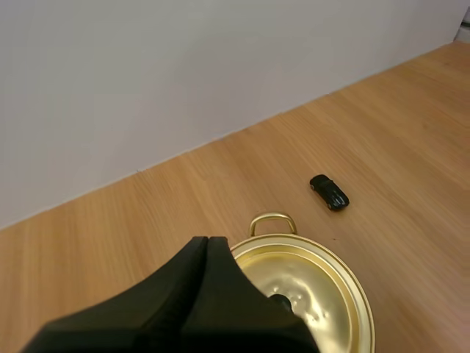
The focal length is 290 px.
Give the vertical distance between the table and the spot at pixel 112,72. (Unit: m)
Measured up from the table, the spot at pixel 112,72 is at 0.185 m.
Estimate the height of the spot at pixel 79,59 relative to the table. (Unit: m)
Relative to the table, the height of the spot at pixel 79,59 is 0.214 m.
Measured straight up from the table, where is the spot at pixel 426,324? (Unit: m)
The spot at pixel 426,324 is 0.000 m above the table.
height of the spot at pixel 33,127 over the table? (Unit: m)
Relative to the table, the height of the spot at pixel 33,127 is 0.150 m.
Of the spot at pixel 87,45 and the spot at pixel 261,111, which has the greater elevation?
The one that's higher is the spot at pixel 87,45.
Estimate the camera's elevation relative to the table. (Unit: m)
The lens's height over the table is 0.369 m.
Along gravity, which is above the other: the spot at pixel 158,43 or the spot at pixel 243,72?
Of the spot at pixel 158,43 and the spot at pixel 243,72, the spot at pixel 158,43 is higher.
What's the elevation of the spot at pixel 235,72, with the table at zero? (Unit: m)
The spot at pixel 235,72 is 0.117 m above the table.
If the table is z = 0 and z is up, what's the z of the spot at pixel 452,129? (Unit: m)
The spot at pixel 452,129 is 0.000 m above the table.
